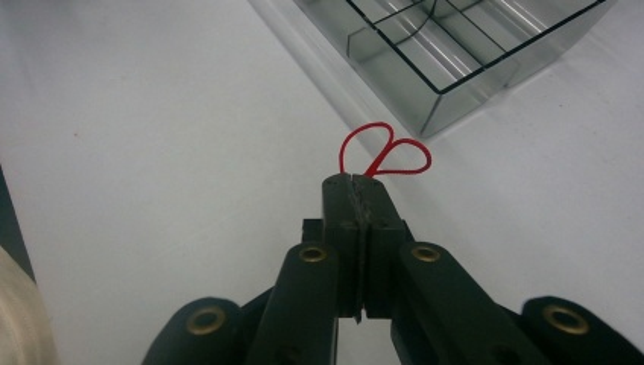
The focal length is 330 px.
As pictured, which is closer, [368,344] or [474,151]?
[368,344]

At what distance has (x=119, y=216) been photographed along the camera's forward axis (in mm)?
161

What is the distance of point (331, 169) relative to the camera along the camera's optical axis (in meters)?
0.169

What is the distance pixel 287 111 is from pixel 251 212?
0.060 m

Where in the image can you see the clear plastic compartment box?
(456, 52)

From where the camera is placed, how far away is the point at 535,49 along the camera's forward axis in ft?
0.501

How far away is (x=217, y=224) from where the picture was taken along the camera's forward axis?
0.521ft

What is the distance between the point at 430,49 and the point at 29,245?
0.235 m

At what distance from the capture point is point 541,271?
148 mm

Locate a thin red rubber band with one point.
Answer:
(385, 155)

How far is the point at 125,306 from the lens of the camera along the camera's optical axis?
5.70 inches

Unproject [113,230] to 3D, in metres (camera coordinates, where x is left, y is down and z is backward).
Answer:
(0.100, 0.023, -0.158)

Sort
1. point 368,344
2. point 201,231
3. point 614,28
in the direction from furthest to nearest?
point 614,28 > point 201,231 > point 368,344

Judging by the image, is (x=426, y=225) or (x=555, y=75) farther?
(x=555, y=75)

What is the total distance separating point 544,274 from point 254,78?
179 millimetres

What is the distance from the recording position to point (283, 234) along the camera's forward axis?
15.6 cm

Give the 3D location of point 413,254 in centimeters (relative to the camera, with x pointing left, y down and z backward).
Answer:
(-2.0, 1.6, -7.1)

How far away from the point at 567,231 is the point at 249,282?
0.150 meters

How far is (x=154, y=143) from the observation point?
0.580ft
